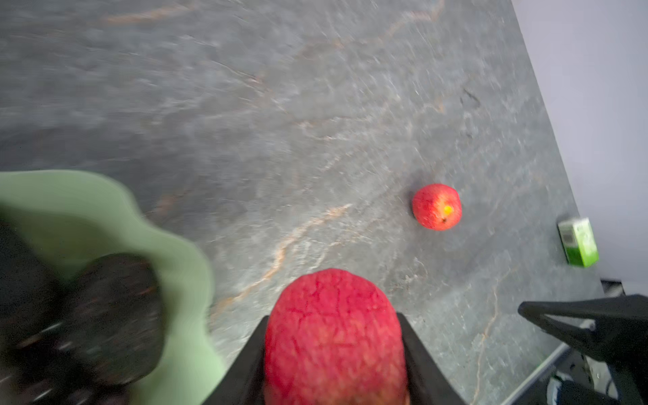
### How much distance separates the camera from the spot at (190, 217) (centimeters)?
The spot at (190, 217) has a depth from the camera of 21.0cm.

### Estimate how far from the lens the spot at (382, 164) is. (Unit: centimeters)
In camera coordinates, the spot at (382, 164) has a depth of 29.7cm.

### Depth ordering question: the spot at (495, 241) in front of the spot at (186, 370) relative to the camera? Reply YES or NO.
NO

